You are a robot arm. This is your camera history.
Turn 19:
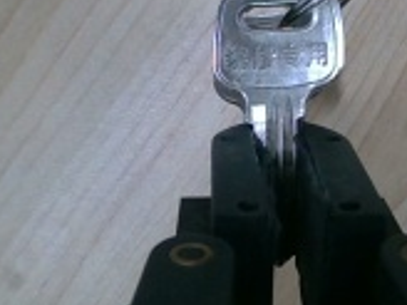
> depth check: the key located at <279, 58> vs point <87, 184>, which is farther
point <87, 184>
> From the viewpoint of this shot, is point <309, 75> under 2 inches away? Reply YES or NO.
NO
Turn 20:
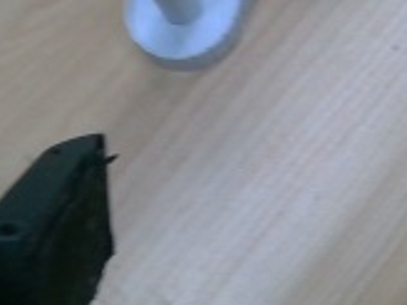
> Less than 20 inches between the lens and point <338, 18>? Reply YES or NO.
YES
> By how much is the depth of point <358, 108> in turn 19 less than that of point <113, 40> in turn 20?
4.9 inches
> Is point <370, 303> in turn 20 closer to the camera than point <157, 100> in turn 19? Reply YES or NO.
NO
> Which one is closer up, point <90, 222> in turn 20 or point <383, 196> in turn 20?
point <90, 222> in turn 20
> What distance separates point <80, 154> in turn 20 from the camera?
3.6 inches
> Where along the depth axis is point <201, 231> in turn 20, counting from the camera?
10.0 inches
